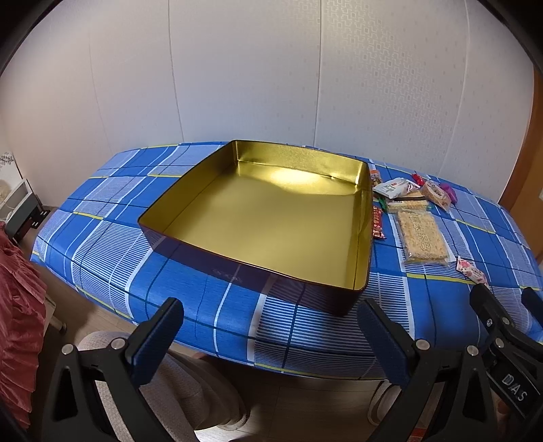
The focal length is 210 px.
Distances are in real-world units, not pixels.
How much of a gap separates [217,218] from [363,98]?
0.438 meters

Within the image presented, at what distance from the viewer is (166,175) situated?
0.412 meters

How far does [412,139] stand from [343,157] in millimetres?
278

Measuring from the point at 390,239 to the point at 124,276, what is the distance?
0.379 meters

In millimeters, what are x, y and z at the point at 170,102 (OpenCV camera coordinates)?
(-293, -395, 468)

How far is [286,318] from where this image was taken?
0.655ft

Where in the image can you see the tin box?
(363, 218)

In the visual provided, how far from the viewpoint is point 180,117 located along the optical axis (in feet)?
1.647

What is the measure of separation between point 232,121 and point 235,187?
266 millimetres

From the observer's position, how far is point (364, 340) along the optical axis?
17.9 cm

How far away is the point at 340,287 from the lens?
0.165 metres

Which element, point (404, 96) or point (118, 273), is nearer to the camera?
point (118, 273)

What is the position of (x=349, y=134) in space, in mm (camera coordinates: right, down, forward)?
(203, -263, 464)

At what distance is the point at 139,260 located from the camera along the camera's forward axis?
0.812 ft

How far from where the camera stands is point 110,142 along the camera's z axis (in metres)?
0.580

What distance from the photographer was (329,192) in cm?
35.0

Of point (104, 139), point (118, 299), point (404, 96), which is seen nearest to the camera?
point (118, 299)

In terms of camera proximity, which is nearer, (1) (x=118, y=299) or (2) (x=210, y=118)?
(1) (x=118, y=299)
